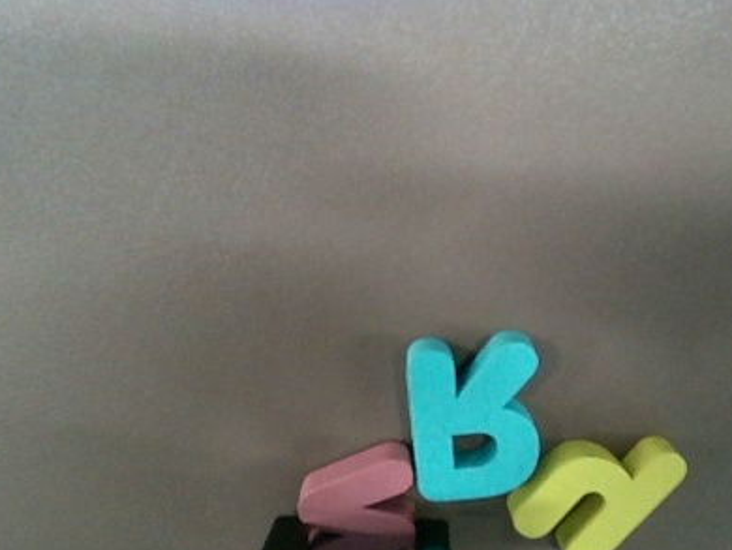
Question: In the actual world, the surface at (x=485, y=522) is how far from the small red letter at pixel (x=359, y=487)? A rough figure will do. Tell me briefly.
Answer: They're about 3 cm apart.

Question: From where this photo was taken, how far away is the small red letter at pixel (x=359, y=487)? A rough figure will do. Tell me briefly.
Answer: Depth: 15 cm.

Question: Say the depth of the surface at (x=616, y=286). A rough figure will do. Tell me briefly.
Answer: About 14 cm.

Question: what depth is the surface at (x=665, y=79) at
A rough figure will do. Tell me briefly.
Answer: Its depth is about 13 cm.

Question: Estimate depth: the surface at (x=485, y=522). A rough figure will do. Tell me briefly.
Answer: That's 16 cm.

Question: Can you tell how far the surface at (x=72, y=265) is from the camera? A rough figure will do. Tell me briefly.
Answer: I'd estimate 14 cm.

